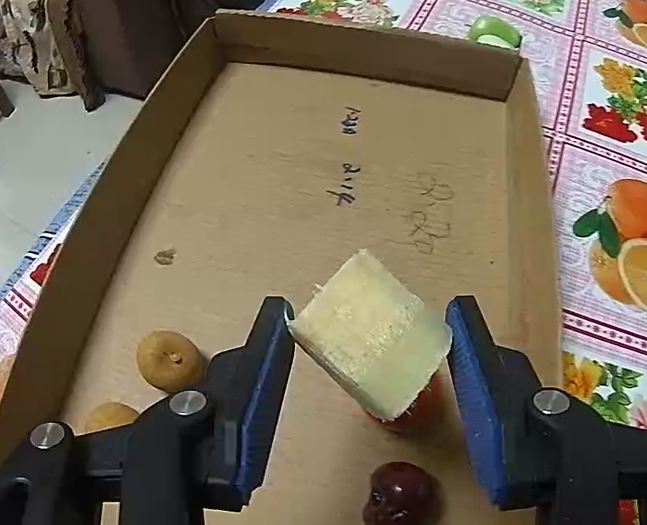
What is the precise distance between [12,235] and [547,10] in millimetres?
1453

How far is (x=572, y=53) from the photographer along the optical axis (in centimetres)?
31.1

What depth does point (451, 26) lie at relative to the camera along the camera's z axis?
32.9cm

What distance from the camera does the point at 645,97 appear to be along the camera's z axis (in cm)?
28.6

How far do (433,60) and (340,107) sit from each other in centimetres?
6.6

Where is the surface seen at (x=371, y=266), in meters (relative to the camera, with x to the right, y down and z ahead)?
(0.011, 0.001, 0.113)

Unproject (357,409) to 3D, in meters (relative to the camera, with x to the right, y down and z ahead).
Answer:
(0.013, 0.062, 0.198)

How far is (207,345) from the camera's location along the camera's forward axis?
8.44 inches

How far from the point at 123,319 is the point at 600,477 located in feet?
0.693

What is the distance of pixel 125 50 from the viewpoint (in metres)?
1.279

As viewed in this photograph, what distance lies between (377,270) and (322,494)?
116 mm

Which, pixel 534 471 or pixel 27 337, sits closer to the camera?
pixel 534 471

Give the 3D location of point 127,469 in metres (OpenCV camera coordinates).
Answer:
(-0.032, 0.035, 0.071)

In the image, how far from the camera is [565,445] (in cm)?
6.9

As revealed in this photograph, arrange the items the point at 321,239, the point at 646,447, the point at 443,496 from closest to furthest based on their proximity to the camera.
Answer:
the point at 646,447, the point at 443,496, the point at 321,239

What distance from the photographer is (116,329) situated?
0.219 meters

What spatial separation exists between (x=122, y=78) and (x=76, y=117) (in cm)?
23.9

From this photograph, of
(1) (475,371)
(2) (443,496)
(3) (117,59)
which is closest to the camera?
(1) (475,371)

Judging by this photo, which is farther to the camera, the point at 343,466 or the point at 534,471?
the point at 343,466

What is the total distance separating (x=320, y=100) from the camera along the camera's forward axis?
0.949 ft

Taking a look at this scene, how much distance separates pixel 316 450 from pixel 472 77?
9.16 inches

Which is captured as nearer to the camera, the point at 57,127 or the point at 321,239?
the point at 321,239

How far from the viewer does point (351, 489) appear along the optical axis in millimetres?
182
